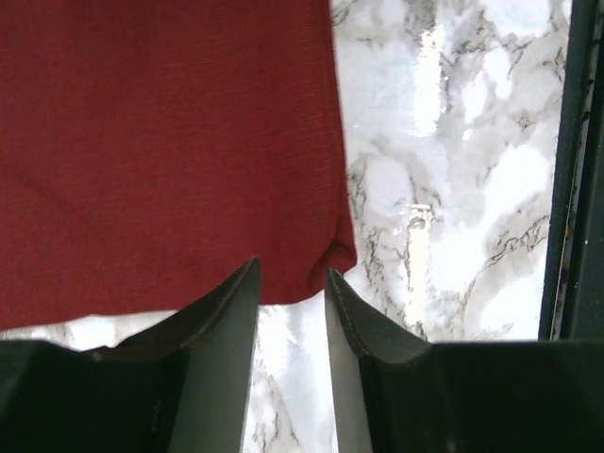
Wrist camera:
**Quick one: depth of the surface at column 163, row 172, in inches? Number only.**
8.4

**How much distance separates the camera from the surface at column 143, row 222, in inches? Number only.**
8.6

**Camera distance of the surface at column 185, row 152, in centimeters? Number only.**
21.2

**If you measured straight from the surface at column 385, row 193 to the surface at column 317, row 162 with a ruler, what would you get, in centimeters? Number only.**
4.3

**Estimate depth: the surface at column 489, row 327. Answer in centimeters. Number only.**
21.9

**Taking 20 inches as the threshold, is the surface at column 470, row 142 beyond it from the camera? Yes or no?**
No.

